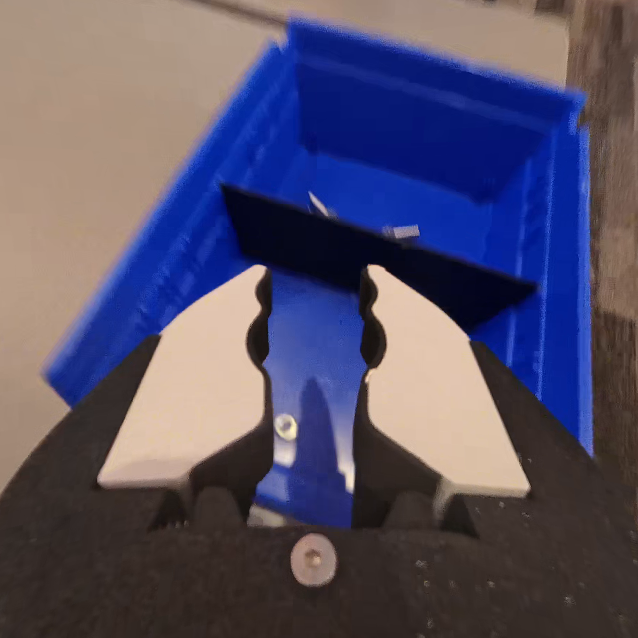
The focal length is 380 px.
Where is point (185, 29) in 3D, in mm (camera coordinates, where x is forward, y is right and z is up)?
(404, -150, 326)

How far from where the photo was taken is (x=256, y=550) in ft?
0.17

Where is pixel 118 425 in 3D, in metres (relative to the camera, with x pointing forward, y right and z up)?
(0.072, -0.038, -0.019)

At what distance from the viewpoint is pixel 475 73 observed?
0.827 feet

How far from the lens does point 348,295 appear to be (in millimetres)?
285

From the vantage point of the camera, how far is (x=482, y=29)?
17.67 inches

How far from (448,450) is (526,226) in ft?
0.79

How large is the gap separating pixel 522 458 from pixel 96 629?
0.217 feet

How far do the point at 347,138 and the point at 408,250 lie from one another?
0.16 m

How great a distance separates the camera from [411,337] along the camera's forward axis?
94 mm

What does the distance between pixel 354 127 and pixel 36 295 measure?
27.7 centimetres

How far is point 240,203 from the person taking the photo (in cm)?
23.1

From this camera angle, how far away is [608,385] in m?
1.07

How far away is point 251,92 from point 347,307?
0.16m

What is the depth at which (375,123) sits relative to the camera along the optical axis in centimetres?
30.4

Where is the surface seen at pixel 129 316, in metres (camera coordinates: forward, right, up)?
(0.184, -0.093, 0.002)

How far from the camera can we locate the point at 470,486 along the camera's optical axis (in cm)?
6.4
